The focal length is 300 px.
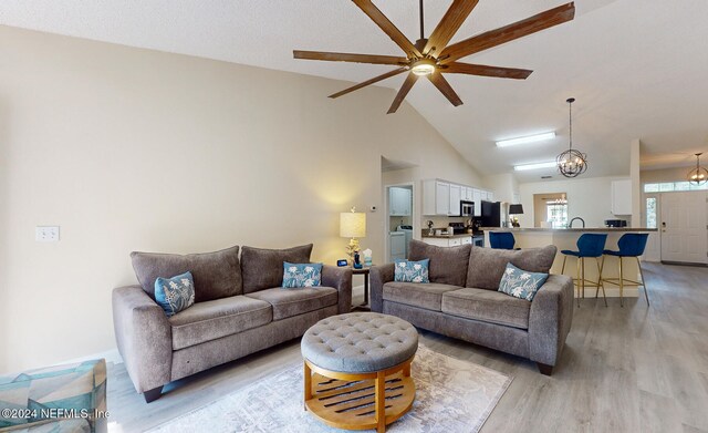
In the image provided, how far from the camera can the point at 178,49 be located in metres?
3.03

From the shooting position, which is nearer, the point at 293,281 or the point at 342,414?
the point at 342,414

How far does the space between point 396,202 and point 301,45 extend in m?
4.38

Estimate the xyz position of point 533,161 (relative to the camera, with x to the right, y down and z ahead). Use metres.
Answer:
(4.42, -1.36, 7.45)

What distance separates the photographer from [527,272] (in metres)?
2.84

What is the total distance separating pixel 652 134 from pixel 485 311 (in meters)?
5.75

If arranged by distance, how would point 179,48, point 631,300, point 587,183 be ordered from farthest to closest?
point 587,183 > point 631,300 > point 179,48

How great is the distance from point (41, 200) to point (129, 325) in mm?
1372

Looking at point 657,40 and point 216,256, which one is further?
point 657,40

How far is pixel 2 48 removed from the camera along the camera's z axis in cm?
233

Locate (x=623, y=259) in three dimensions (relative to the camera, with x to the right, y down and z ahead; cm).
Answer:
(414, 66, 465)

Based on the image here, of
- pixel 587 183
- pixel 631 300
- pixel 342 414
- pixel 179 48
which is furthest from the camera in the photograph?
pixel 587 183

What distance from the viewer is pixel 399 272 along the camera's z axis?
3.56m

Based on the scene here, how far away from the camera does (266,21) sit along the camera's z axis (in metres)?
2.79

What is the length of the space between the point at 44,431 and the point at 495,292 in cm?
312

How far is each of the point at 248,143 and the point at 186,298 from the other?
6.28ft

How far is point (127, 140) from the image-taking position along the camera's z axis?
9.27 ft

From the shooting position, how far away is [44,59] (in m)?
2.48

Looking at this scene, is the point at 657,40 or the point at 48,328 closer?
the point at 48,328

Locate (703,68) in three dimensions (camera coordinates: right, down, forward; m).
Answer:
(4.54, -1.93, 3.94)

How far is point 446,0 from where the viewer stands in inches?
114

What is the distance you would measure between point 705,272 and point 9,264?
11.2m

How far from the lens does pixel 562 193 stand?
29.2 feet
